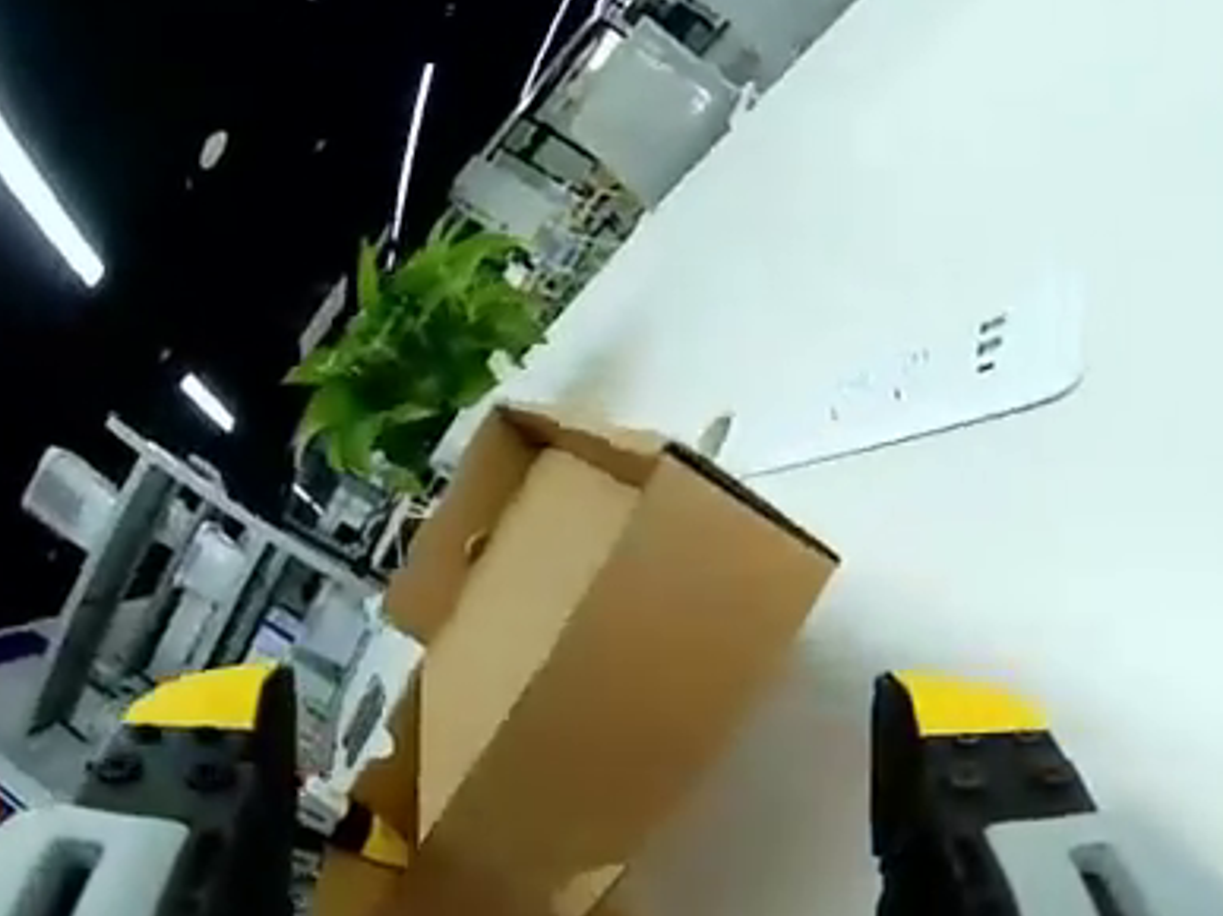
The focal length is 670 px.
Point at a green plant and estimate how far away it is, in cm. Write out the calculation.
Position in the image: (406, 364)
Edges: (347, 471), (485, 230)
Apparent size = sqrt((485 - 347)^2 + (471 - 230)^2) = 278 px
Physical size ≈ 32.9 cm
Distance = focal length * physical size / apparent size = 670 * 32.9 / 278 = 79.3 cm
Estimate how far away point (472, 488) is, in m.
0.403
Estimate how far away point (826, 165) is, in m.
0.478
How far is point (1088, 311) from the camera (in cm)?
16.9
